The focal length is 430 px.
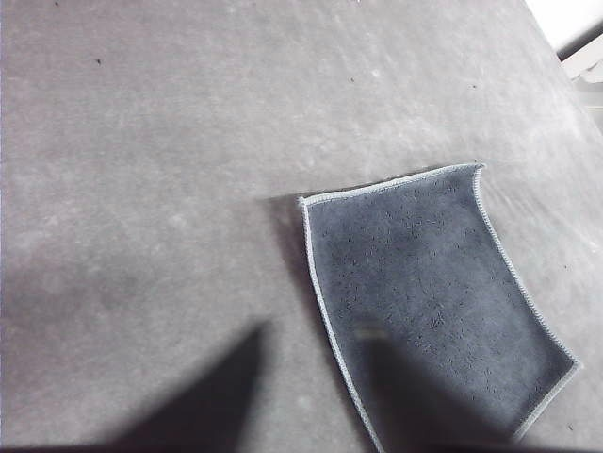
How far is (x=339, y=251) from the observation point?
0.315 m

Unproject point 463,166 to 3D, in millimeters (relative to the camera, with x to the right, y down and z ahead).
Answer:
(155, -61, 444)

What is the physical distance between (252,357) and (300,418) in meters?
0.172

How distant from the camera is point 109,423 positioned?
0.197 metres

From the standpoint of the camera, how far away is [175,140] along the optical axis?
0.276 metres

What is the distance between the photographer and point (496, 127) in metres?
0.546

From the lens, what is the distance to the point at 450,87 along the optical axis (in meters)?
0.520

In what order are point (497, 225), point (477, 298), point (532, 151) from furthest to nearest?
1. point (532, 151)
2. point (497, 225)
3. point (477, 298)

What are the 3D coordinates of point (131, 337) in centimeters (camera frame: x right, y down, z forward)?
(-9.1, 5.6, 21.6)

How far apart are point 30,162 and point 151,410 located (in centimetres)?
14.0

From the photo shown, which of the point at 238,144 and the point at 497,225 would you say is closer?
the point at 238,144

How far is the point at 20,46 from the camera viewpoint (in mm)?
243

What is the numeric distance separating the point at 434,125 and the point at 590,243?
29.0cm

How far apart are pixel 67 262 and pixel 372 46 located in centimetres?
36.9

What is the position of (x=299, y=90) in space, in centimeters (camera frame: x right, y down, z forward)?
(-1.2, -11.5, 36.3)

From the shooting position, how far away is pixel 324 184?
0.336m

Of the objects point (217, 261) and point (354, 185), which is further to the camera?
point (354, 185)

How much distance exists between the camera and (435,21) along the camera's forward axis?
57.0 cm

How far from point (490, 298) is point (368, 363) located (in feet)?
1.097

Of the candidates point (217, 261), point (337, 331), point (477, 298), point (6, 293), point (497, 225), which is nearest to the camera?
point (6, 293)

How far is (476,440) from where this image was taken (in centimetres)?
6.9

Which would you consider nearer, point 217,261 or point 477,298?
point 217,261

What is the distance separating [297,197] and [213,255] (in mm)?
84
